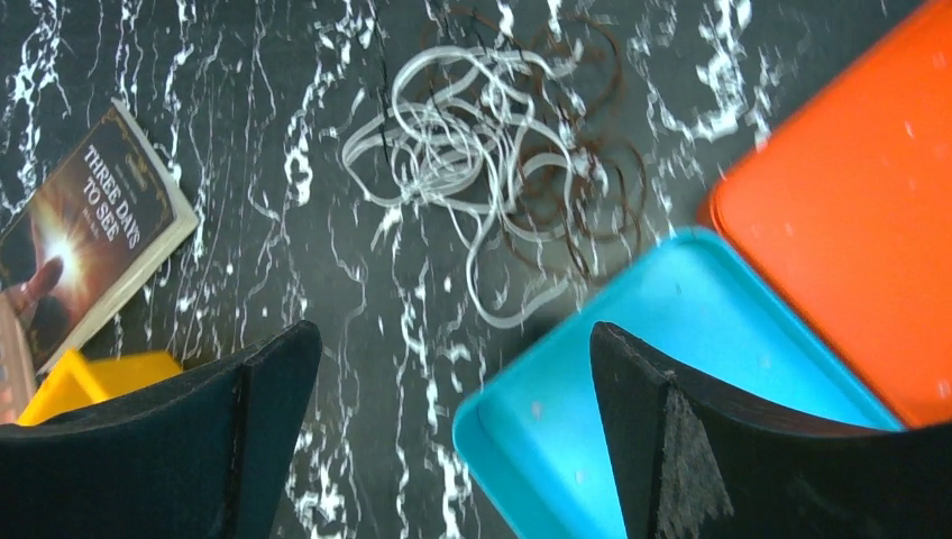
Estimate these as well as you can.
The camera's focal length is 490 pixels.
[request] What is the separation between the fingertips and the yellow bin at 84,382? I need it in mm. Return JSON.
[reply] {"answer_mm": 325}
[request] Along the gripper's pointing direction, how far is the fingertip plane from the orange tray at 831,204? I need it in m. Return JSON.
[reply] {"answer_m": 0.120}
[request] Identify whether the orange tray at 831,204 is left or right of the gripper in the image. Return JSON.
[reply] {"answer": "right"}
